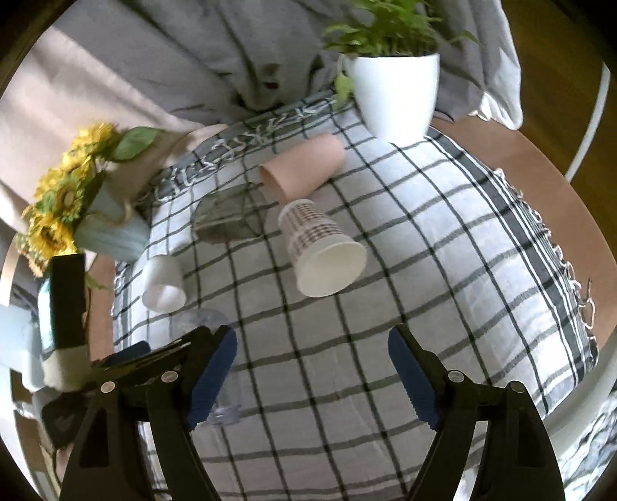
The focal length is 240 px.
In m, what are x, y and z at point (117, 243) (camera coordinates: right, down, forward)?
(-0.357, -0.038, 0.327)

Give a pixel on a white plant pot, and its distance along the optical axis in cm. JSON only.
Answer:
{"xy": [393, 92], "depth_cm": 23.4}

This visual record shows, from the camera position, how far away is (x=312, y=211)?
9.54 inches

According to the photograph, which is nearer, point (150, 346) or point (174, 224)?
point (150, 346)

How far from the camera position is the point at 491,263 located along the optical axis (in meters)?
0.211

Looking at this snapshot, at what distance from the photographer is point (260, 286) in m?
0.280

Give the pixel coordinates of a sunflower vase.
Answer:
[103,227]

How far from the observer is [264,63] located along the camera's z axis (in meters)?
0.283

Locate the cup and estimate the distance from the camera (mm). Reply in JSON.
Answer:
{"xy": [204, 316], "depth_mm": 282}

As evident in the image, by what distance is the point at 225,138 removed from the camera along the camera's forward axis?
406 mm

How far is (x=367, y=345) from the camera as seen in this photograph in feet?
0.720

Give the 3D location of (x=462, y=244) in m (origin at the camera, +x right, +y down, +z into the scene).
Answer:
(0.171, -0.023, 0.231)

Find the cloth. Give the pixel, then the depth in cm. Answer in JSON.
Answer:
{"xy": [405, 246], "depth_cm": 25.1}

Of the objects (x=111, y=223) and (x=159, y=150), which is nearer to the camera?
(x=111, y=223)

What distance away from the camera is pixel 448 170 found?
0.276m

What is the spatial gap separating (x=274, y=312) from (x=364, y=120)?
1.076ft

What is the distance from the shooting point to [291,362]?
0.761 feet

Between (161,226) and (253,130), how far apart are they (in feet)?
0.858

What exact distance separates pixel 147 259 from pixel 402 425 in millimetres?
476

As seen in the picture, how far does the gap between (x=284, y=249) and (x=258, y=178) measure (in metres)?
0.152

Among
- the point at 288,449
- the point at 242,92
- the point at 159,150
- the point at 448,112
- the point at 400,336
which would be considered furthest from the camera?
the point at 159,150
